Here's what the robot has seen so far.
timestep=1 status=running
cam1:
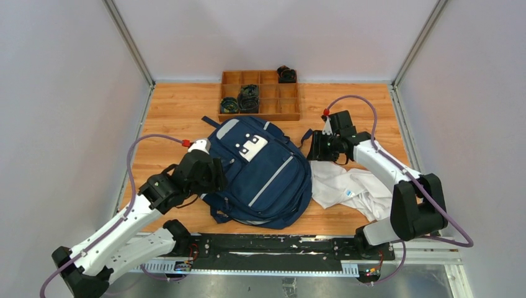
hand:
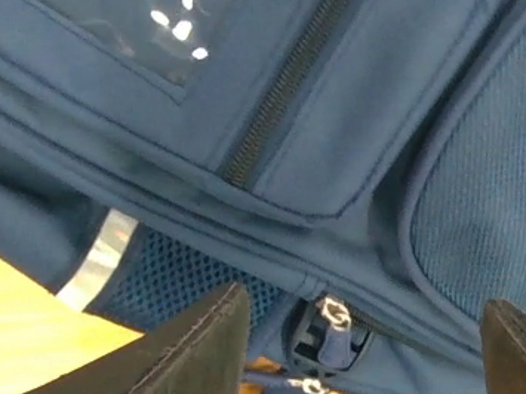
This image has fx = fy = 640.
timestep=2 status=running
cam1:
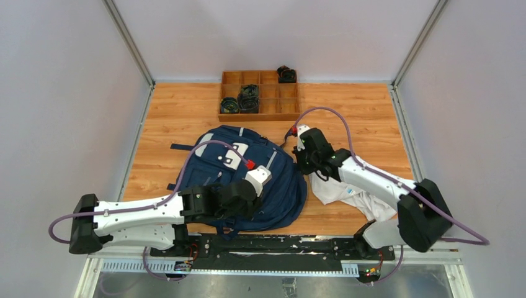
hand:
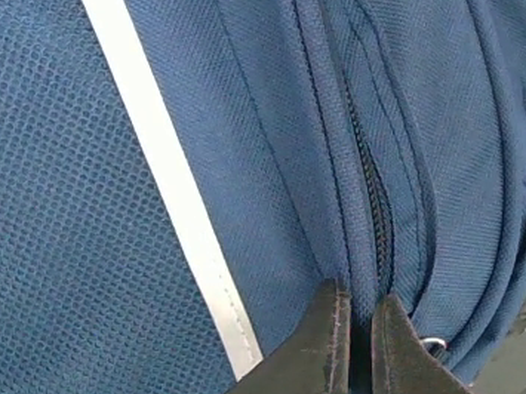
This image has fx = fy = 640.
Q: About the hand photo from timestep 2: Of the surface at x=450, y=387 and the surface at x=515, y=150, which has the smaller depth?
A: the surface at x=450, y=387
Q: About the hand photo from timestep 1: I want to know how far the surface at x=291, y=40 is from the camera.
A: about 19.4 cm
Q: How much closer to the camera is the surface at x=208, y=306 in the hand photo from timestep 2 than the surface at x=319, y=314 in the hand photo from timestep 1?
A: 10.0 cm
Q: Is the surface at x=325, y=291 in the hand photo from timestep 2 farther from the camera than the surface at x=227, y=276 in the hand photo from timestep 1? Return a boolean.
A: false
